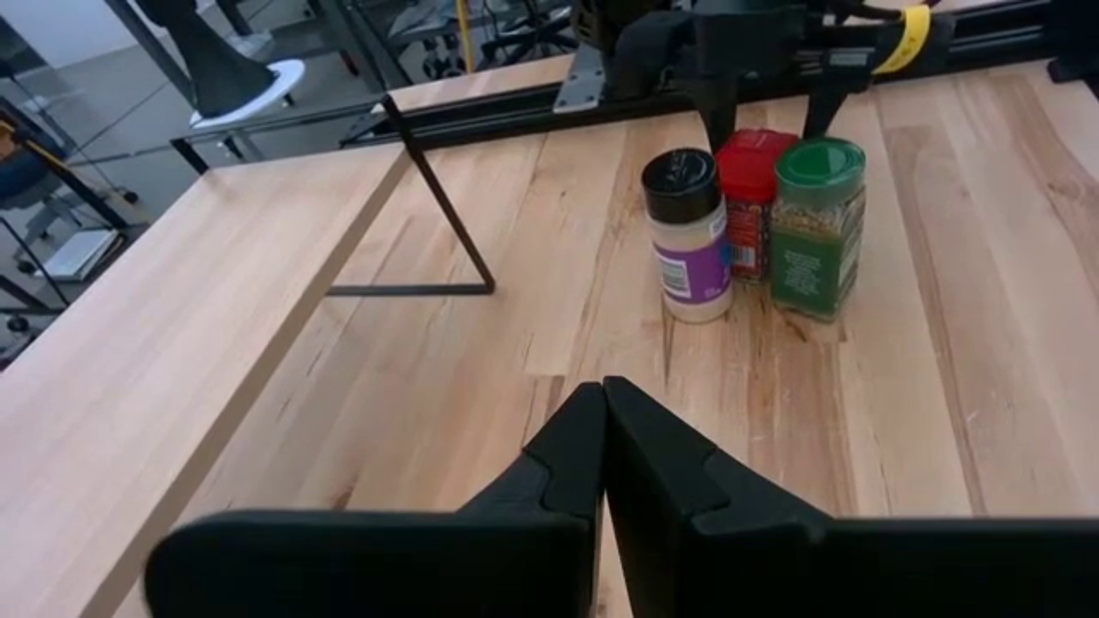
> Is the width of the green-lidded jar at [814, 224] small enough for fingers that open to 8.4 cm?
Yes
> If we moved the green-lidded jar at [814, 224] instead of the camera, which way sideways would it need to go to be horizontally centred in the photo?
Left
> Move the red tin at [754, 196], not the camera: which way, horizontally, gets it centred in the image?
Left
> Going from the red tin at [754, 196] to the dark-lidded purple-labelled jar at [691, 232], what are the camera-frame left/right, up/down and forward/back distances?
Left 4.3 cm; down 2.4 cm; back 1.4 cm
